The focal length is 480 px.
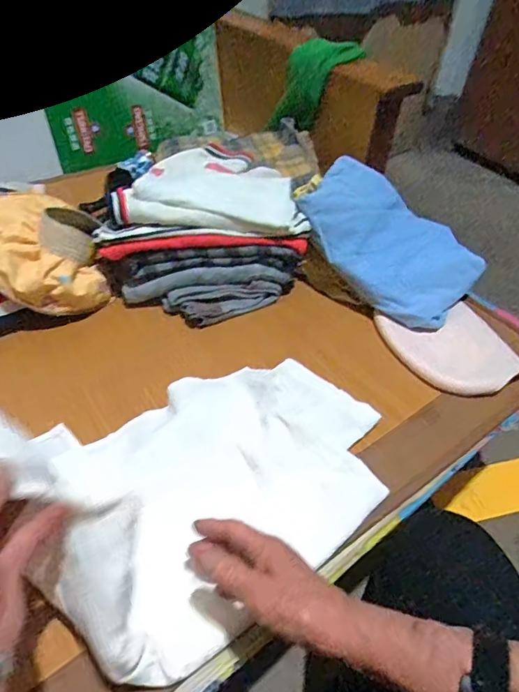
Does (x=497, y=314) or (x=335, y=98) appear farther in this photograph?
(x=335, y=98)

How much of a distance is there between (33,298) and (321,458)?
0.438 m

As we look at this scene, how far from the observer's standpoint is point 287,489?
1.720 feet

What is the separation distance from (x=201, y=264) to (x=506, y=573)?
0.522 metres

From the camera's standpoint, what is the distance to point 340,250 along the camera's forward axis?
2.325 feet

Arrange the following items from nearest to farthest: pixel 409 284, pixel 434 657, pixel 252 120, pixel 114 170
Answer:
pixel 434 657, pixel 409 284, pixel 114 170, pixel 252 120

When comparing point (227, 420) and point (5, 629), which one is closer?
point (5, 629)

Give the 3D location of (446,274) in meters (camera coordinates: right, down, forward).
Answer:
(0.282, -0.108, 0.727)

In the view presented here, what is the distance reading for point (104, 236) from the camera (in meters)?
0.668

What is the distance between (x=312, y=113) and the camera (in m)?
0.910

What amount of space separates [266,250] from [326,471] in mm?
333

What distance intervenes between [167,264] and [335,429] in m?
0.339

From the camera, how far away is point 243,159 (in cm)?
82.0

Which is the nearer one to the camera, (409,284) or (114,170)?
(409,284)

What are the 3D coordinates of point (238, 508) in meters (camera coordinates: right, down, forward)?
(-0.022, 0.174, 0.513)

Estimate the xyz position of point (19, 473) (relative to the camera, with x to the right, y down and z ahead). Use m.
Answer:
(-0.157, 0.083, 0.314)

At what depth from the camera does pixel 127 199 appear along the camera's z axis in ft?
2.209

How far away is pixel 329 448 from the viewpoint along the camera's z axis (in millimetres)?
537

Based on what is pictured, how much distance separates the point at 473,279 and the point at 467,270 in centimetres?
1.6

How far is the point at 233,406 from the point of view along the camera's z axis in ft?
1.871

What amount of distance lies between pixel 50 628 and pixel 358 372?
0.450 meters

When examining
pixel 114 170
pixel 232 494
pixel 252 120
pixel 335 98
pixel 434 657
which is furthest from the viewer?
pixel 252 120

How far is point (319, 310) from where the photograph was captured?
2.407 feet
